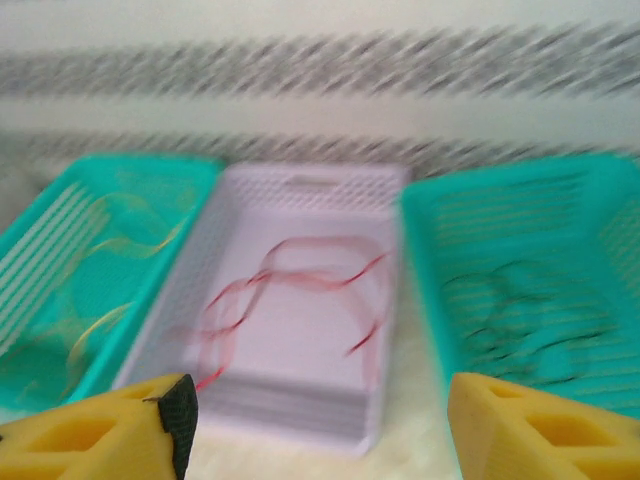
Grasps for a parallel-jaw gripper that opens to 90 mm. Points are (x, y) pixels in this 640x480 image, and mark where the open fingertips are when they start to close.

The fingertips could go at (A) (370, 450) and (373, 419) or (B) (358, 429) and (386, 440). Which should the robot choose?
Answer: B

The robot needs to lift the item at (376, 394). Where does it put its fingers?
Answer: [[355, 416], [385, 457]]

